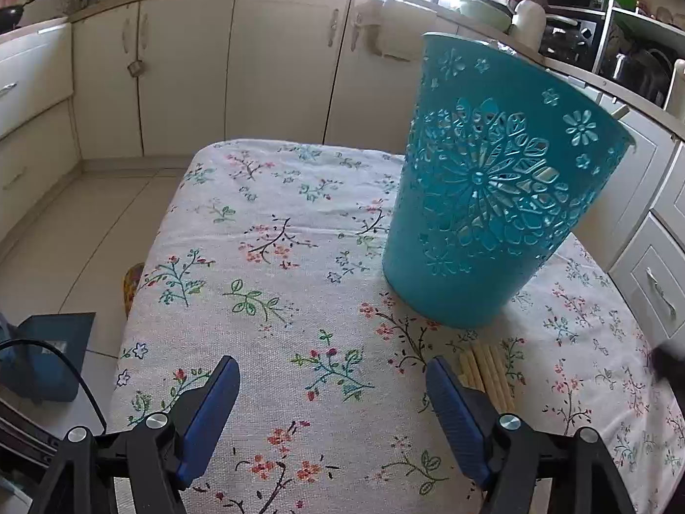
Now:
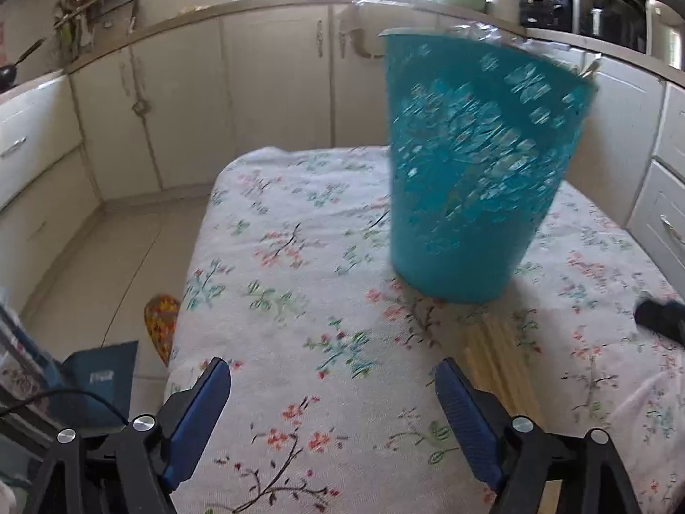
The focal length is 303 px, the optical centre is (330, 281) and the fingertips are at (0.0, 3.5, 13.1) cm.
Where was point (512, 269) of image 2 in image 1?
[509, 297]
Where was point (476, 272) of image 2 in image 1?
[477, 299]
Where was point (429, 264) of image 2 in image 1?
[431, 285]
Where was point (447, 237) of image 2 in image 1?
[457, 261]
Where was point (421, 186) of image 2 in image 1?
[446, 205]
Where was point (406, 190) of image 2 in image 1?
[425, 205]
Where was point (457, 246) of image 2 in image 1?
[467, 271]
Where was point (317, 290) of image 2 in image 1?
[307, 297]
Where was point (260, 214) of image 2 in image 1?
[247, 202]
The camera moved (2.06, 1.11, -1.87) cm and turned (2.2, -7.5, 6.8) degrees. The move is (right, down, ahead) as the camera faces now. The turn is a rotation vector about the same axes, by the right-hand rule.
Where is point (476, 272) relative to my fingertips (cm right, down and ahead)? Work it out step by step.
In image 1: (477, 299)
Lens distortion: small
With the camera's turn undone = (477, 299) rotated by (-2.2, 7.5, -6.8) degrees = (532, 291)
Parallax in x = 532 - 476 = 56 px
Pixels from centre = 532 - 330 = 202 px
Depth = (focal length * move right - pixels from centre * move ahead) / parallax = (303 * 2.06 - 202 * (-1.87)) / 56 = (624.18 - (-377.74)) / 56 = 1001.92 / 56 = 17.9 cm
Right of the camera: about 9.4 cm
Down from the camera: about -0.6 cm
Offset = (right, down, depth) - fingertips = (9.4, -0.6, 17.9) - (0.0, 3.5, 13.1) = (9.4, -4.1, 4.8) cm
Between the fingers? no
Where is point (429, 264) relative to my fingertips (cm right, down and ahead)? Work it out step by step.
In image 1: (431, 285)
Lens distortion: small
With the camera's turn undone = (431, 285) rotated by (-2.2, 7.5, -6.8) degrees = (478, 282)
Parallax in x = 478 - 429 = 49 px
Pixels from centre = 478 - 330 = 148 px
Depth = (focal length * move right - pixels from centre * move ahead) / parallax = (303 * 2.06 - 148 * (-1.87)) / 49 = (624.18 - (-276.76)) / 49 = 900.94 / 49 = 18.4 cm
Right of the camera: about 6.3 cm
Down from the camera: about -1.1 cm
Offset = (right, down, depth) - fingertips = (6.3, -1.1, 18.4) - (0.0, 3.5, 13.1) = (6.3, -4.6, 5.3) cm
Between the fingers? no
